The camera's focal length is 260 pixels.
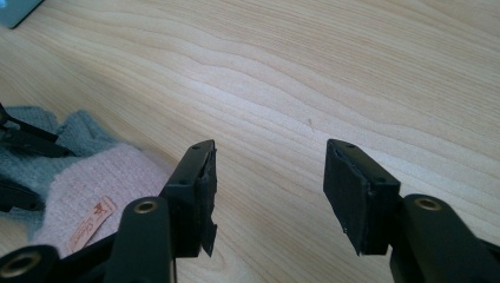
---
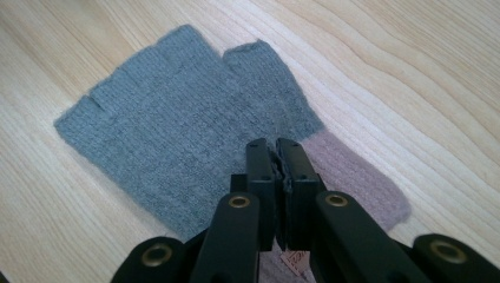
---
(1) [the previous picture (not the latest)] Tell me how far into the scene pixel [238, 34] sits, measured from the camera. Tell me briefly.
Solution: About 20.6 cm from the camera.
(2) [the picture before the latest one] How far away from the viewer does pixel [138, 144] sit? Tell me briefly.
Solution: Depth: 17.9 cm.
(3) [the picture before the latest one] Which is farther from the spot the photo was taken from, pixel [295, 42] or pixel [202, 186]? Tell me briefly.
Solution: The more distant is pixel [295, 42].
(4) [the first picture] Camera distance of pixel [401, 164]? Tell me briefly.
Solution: Somewhere near 15.2 cm.
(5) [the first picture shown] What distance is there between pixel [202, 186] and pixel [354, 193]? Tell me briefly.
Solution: I get 4.4 cm.
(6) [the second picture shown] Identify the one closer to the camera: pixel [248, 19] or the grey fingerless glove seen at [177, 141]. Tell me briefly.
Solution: The grey fingerless glove seen at [177, 141], it seems.
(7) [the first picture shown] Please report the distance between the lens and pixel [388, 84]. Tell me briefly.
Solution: 17.3 cm, roughly.
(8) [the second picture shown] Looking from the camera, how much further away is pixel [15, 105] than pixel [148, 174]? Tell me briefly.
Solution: Estimated 2.4 cm.
